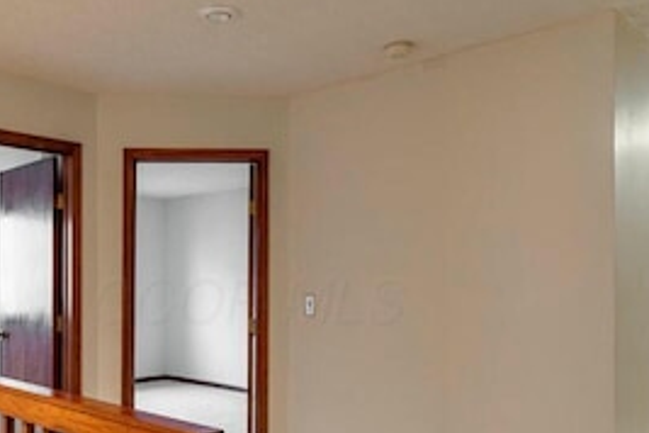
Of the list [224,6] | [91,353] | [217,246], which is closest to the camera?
[224,6]

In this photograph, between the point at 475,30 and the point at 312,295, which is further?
the point at 312,295

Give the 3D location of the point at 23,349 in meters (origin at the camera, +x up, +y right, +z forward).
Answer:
(-0.77, -1.77, 3.73)

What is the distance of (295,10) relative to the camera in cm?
270

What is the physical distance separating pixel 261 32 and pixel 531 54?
1.12m

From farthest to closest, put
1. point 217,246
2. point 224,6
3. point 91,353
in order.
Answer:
point 217,246, point 91,353, point 224,6

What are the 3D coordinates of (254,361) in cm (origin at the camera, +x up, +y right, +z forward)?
(-83, -41, 376)

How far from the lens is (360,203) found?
3565 millimetres

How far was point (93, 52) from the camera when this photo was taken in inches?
120

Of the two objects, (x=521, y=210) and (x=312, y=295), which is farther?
(x=312, y=295)

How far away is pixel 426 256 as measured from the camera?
327 cm

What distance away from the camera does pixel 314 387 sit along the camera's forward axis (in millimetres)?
3644

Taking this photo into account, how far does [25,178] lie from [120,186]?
25.9 inches

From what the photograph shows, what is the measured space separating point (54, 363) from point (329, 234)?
1.62 meters

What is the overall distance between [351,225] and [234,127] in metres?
0.87

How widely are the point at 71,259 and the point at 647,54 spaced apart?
2.85 m

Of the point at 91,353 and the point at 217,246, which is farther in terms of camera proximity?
the point at 217,246

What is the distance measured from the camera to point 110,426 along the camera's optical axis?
1.64m

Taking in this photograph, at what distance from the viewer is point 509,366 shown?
293 centimetres

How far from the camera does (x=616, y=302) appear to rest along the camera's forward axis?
2.72m

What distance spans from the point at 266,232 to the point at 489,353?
143 cm

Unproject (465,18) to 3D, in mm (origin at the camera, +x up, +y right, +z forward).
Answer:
(750, 527, 2838)

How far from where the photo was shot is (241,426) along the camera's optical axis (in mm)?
5707
